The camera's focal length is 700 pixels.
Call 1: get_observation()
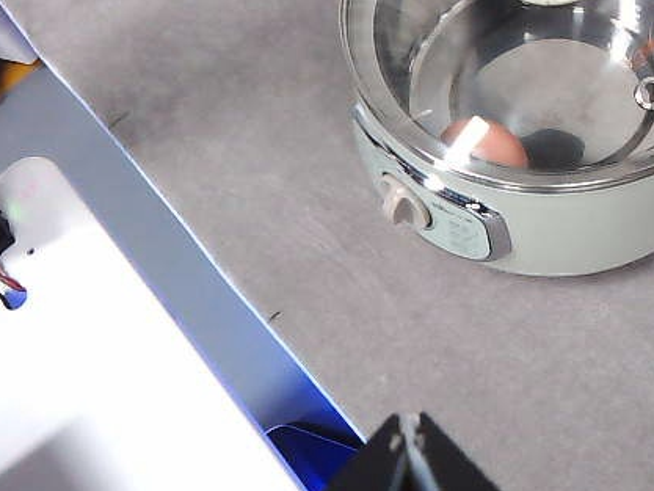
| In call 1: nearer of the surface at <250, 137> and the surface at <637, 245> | surface at <637, 245> |
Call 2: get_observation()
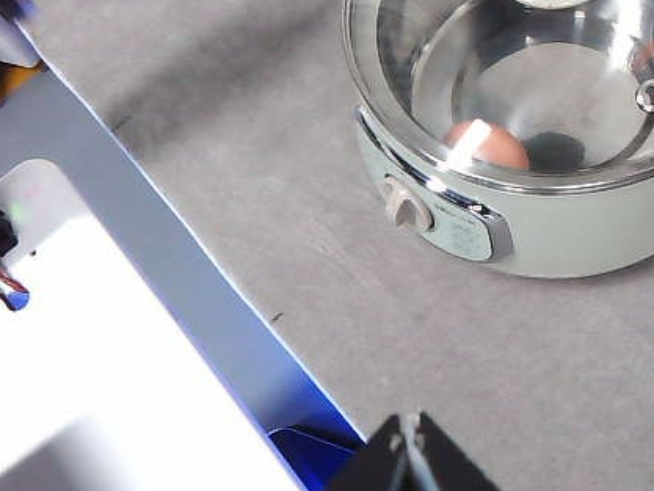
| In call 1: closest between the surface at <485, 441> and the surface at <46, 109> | surface at <485, 441> |
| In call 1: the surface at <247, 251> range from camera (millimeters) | 523 |
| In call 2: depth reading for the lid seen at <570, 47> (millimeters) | 477 |
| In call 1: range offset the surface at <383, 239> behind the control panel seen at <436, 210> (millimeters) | 111 |
